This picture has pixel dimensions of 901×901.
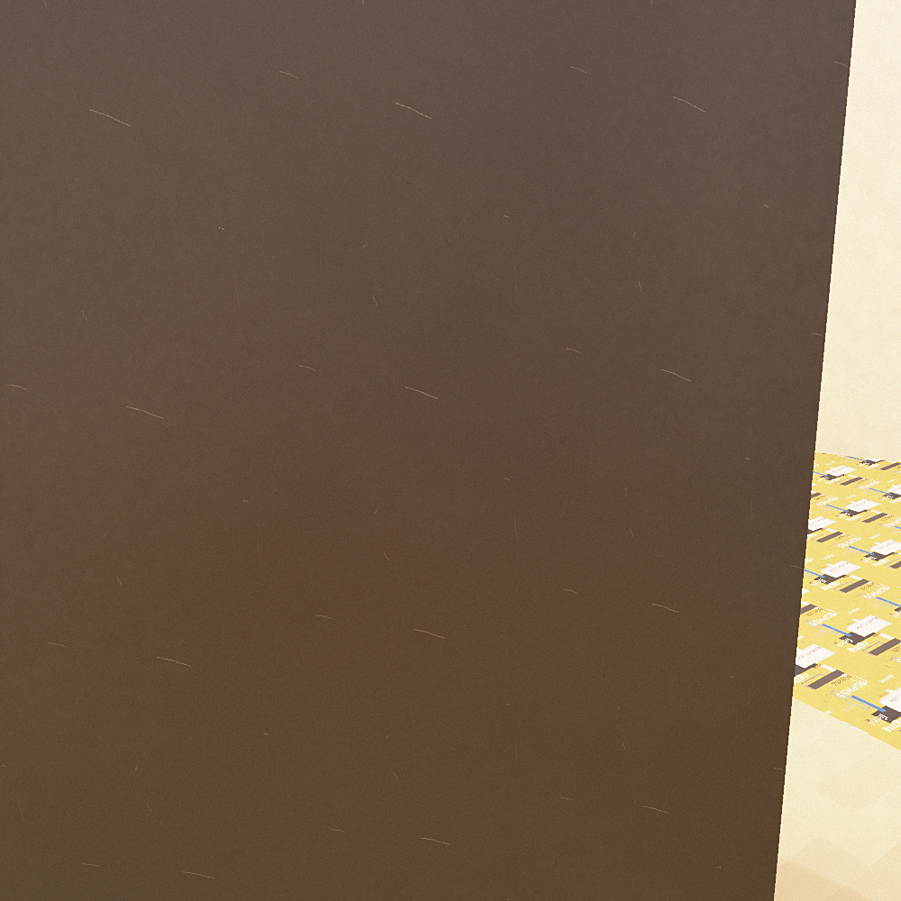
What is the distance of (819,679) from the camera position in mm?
1938

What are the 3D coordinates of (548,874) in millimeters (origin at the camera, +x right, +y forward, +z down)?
(34, 367, 148)

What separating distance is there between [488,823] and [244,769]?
8.5 centimetres

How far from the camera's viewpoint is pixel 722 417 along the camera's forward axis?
1.069ft

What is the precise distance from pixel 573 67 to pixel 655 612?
170mm

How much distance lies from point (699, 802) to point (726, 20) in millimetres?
255

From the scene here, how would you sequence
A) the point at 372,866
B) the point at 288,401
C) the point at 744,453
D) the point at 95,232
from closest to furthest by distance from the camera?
1. the point at 95,232
2. the point at 288,401
3. the point at 744,453
4. the point at 372,866

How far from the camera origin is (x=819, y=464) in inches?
120.73

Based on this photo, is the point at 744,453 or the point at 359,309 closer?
the point at 359,309

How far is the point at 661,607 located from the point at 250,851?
15.5cm

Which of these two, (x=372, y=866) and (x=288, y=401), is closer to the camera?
(x=288, y=401)

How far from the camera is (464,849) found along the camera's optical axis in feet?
1.17

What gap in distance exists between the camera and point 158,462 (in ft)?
0.97

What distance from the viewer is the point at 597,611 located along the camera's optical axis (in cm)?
33.9

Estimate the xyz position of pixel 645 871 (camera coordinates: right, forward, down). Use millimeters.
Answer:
(69, 375, 150)

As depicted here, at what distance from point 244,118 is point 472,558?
0.14 metres

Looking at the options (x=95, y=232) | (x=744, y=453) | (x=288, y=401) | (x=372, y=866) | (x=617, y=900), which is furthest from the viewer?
(x=617, y=900)

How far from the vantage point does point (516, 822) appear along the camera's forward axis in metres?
0.36

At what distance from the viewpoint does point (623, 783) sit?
1.185ft

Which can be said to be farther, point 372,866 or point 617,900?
point 617,900

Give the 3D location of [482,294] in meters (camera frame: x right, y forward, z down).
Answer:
(0.009, 0.300, -0.044)

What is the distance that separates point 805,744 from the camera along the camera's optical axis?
63.6 cm

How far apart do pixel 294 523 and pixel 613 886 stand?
0.592 feet
